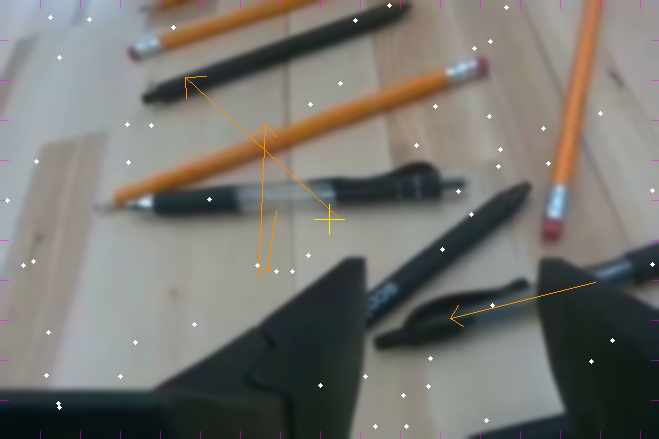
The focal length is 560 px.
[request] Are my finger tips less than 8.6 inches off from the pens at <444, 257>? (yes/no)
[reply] Yes
